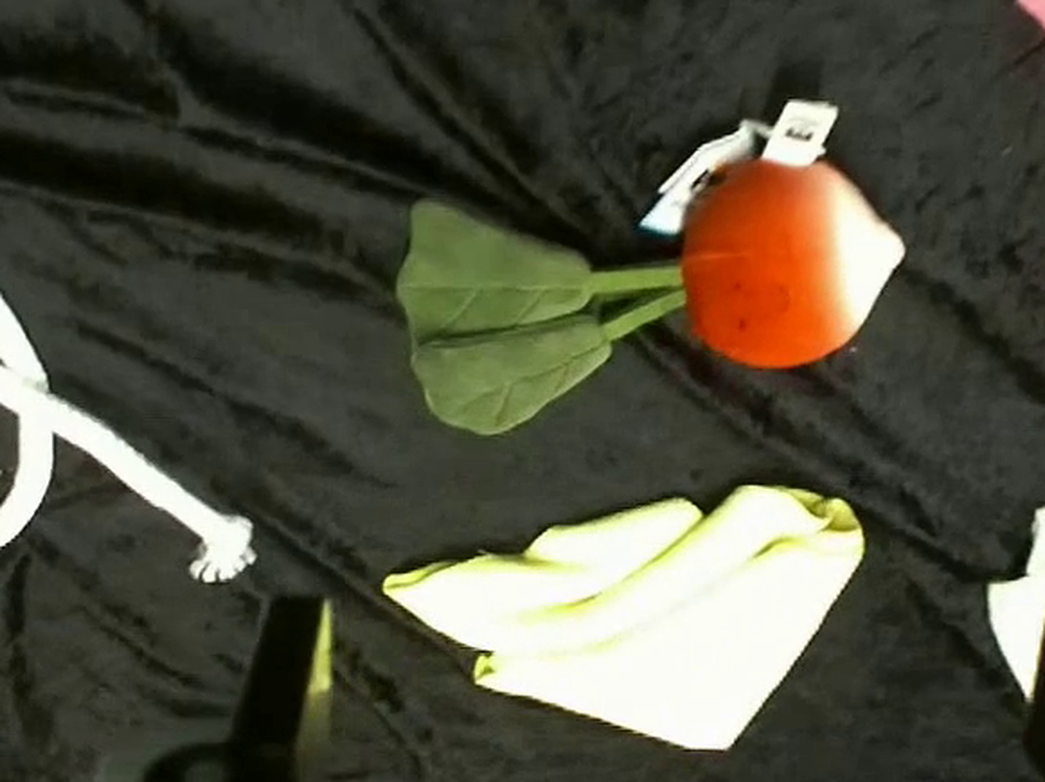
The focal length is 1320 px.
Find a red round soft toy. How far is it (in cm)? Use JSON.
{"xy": [786, 254], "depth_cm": 49.4}
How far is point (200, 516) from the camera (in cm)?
61.8
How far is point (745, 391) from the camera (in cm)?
59.1
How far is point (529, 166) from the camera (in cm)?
52.6
